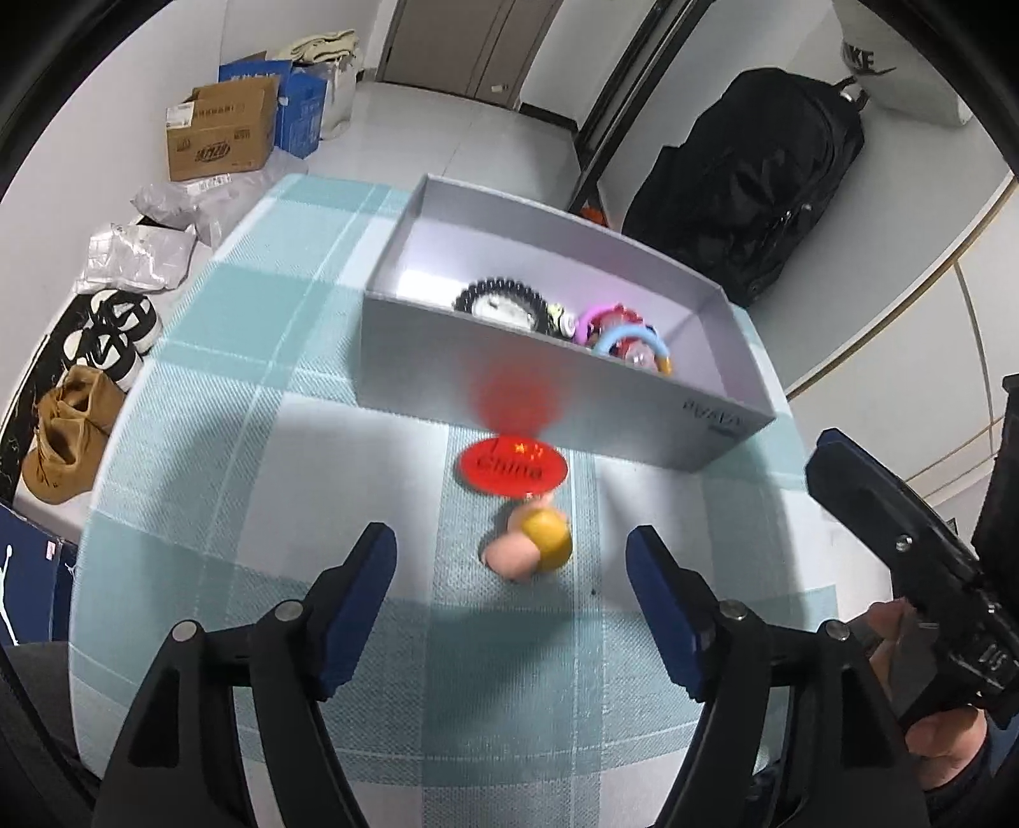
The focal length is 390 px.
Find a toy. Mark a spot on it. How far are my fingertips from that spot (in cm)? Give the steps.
Where the fingertips would meet: at (508, 537), depth ~ 13.1 cm
Toy: at (535, 541), depth ~ 13.3 cm
Ahead = object depth - fingertip depth = 13.3 - 13.1 = 0.2 cm
Right of the fingertips ~ 1.0 cm
Down from the fingertips ~ 0.2 cm
Total distance = sqrt(ahead**2 + right**2 + down**2) = sqrt(0.2**2 + 1.0**2 + 0.2**2) = 1.0 cm
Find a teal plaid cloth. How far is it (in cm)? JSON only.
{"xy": [493, 702], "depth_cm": 11.8}
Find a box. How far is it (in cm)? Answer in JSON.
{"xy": [430, 360], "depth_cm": 13.1}
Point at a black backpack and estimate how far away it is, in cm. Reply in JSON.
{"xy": [726, 202], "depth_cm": 36.1}
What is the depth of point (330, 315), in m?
0.17
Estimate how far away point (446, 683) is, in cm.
11.6
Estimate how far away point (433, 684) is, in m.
0.12
